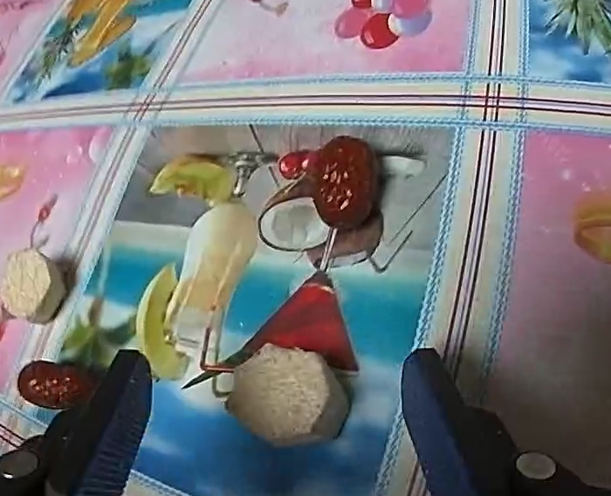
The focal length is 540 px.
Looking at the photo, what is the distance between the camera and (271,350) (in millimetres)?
136

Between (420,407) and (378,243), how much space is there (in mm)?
62

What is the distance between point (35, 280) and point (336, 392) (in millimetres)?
123

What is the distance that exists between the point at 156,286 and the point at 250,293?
0.121 feet

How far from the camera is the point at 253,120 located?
0.651 ft

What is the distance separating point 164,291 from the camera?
0.178 metres

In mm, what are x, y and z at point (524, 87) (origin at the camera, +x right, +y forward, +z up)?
(73, 163, 52)

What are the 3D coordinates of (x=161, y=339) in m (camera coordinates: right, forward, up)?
(-0.046, 0.169, -0.030)

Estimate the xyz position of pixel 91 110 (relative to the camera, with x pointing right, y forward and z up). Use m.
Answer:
(-0.104, 0.243, 0.067)

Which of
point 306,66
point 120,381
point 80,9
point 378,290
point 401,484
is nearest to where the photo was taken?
point 120,381

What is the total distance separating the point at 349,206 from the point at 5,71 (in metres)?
0.288

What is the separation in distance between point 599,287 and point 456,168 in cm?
5.7

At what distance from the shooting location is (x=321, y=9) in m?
0.217

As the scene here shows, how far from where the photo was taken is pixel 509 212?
14.7 centimetres

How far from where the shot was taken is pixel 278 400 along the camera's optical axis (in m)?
0.128

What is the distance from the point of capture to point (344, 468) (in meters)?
0.132

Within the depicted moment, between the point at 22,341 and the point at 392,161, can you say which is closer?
the point at 392,161

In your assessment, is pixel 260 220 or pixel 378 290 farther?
pixel 260 220

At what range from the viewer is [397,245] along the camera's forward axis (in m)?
0.155

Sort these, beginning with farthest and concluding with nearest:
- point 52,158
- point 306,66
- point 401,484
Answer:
point 52,158
point 306,66
point 401,484

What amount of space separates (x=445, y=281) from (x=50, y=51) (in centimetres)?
28.1

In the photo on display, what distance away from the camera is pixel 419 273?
14.9 centimetres

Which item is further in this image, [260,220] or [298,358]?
[260,220]
